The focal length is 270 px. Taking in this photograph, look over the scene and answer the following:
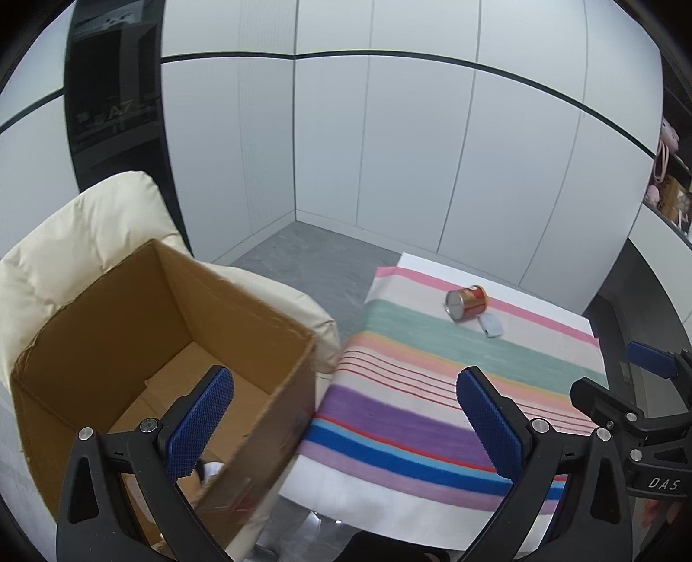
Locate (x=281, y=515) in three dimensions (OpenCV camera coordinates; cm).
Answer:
(-8.8, 31.5, 26.6)

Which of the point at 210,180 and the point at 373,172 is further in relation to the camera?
the point at 373,172

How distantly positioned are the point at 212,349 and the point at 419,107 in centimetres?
114.4

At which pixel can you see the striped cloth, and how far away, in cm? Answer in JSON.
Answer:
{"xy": [433, 389], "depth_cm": 34.9}

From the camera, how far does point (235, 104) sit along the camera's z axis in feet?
2.82

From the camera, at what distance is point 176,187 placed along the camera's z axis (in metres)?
0.82

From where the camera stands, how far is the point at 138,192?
369mm

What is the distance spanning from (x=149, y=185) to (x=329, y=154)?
3.419 ft

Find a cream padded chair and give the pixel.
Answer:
[87, 229]

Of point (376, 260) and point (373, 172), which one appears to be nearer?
point (373, 172)

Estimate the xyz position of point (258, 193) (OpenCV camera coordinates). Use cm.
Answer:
(-43.9, -50.6, 125.1)

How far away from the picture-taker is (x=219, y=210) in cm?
107.7

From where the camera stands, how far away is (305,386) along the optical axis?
229 mm

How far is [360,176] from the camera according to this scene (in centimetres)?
124.5

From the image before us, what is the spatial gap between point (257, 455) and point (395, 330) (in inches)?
11.99

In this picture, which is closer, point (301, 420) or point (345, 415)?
point (301, 420)

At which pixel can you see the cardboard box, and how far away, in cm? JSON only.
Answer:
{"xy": [164, 346], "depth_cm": 35.8}

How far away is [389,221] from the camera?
1323 mm

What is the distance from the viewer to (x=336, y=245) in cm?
143.4

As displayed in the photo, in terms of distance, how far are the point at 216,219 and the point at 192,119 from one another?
1.579 feet
